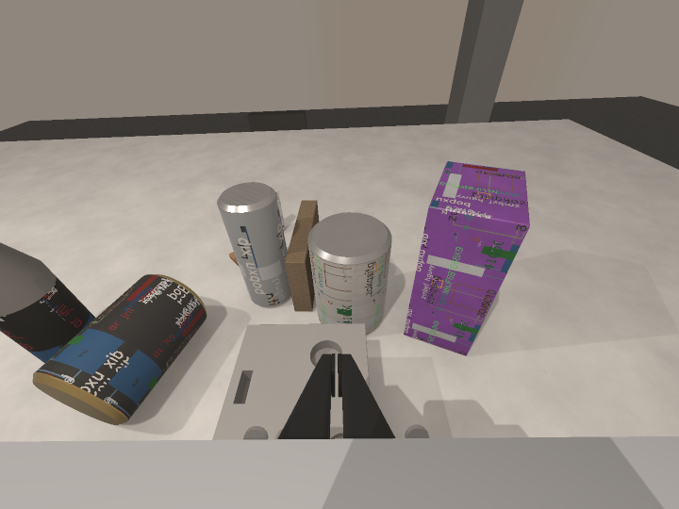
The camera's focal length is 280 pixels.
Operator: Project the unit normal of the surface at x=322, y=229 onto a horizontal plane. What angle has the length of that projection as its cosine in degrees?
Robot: approx. 90 deg
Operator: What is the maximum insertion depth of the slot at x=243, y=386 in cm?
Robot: approx. 1.4 cm
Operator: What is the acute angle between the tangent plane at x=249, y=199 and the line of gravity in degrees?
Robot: approx. 89 deg
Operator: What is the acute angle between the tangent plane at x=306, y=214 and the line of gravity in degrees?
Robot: approx. 90 deg
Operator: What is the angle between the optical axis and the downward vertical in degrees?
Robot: approx. 49 deg
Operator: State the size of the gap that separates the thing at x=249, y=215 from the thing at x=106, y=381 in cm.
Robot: approx. 4.6 cm
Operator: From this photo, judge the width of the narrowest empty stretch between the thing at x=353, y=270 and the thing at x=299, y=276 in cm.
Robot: approx. 0.6 cm
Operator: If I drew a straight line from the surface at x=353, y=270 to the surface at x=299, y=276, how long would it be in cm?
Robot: approx. 7.7 cm
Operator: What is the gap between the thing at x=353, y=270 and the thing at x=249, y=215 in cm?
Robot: approx. 3.5 cm
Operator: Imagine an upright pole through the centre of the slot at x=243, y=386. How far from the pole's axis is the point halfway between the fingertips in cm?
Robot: approx. 7.2 cm
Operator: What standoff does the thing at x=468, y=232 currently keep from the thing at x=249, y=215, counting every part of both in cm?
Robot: approx. 13.4 cm
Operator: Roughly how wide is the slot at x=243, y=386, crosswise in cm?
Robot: approx. 0.8 cm
